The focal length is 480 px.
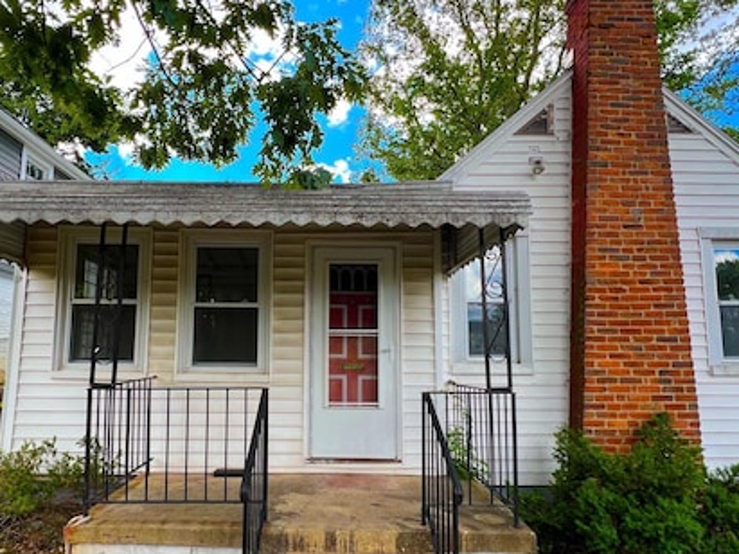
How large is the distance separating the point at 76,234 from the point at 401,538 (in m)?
4.19

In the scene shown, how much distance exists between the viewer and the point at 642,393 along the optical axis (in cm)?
480

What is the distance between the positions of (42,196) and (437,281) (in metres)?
3.60

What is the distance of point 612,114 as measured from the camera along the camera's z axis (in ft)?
17.5

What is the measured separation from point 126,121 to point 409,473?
423 cm

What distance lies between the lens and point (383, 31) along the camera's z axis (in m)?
11.9

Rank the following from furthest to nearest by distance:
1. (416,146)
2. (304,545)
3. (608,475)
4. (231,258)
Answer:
(416,146)
(231,258)
(608,475)
(304,545)

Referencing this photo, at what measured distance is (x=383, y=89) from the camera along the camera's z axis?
13.1m

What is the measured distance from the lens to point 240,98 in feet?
14.3

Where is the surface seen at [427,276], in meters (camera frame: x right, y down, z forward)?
(0.56, 0.01, 4.97)

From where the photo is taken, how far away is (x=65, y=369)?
14.9 ft

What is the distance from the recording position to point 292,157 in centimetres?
398

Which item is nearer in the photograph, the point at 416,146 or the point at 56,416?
the point at 56,416

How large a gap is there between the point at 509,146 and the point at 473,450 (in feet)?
11.2

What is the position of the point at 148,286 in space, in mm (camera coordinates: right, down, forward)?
(-2279, 108, 4722)

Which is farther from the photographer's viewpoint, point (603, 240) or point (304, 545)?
point (603, 240)

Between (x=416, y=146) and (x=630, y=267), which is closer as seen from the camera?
(x=630, y=267)

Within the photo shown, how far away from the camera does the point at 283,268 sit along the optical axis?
4899 mm

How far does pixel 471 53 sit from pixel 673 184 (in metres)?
7.20

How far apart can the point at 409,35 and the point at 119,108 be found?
30.8 ft

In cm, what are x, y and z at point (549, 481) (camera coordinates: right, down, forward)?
(188, 218, 512)

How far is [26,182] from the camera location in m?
4.44

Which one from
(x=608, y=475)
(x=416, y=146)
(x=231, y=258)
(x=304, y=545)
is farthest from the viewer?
(x=416, y=146)
